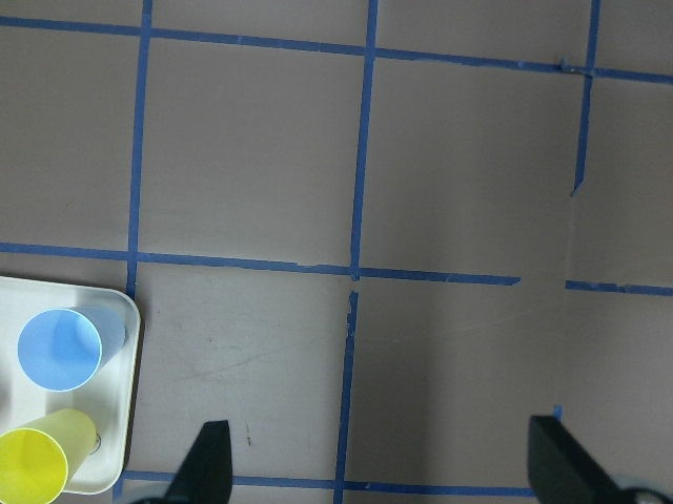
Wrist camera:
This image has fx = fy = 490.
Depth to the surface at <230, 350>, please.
529 millimetres
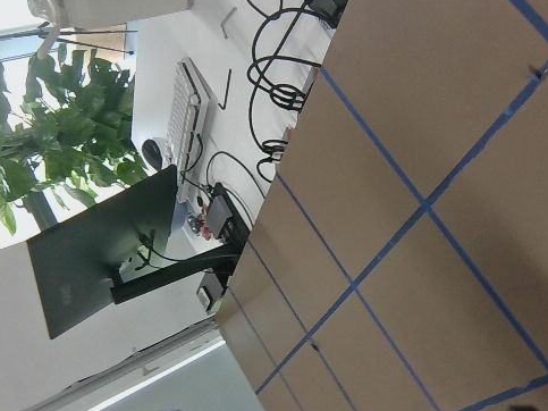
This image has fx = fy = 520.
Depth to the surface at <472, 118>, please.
534 millimetres
